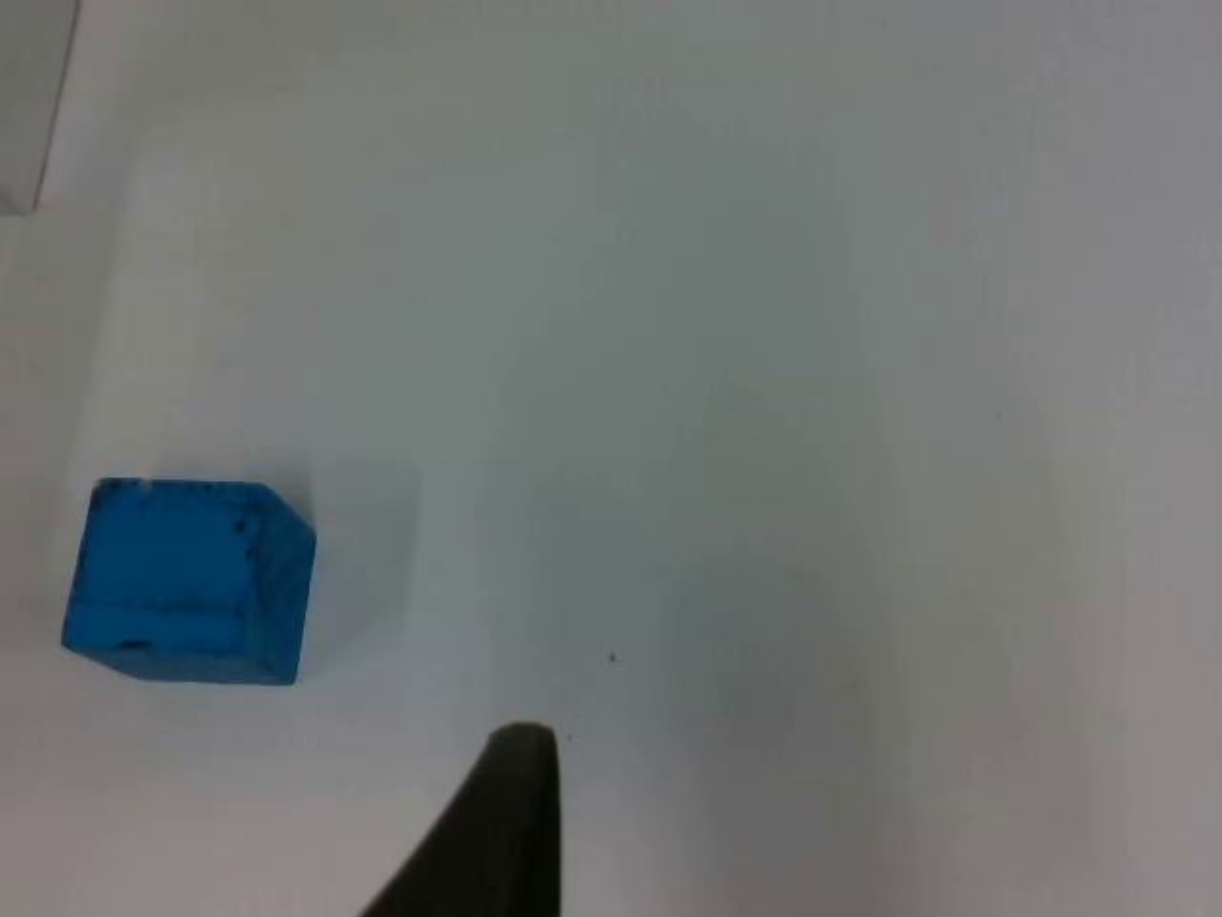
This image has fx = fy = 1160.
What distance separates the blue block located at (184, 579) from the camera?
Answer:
324 mm.
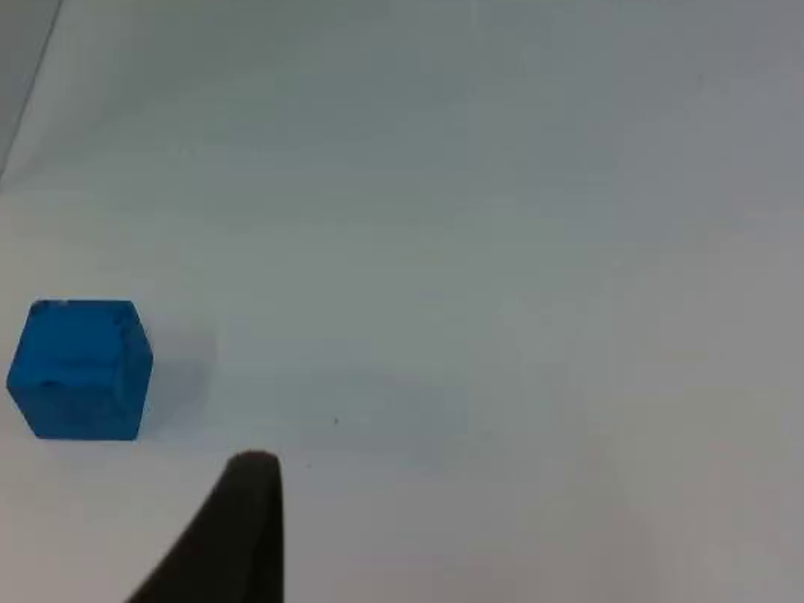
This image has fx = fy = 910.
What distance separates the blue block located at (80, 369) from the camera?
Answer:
419 mm.
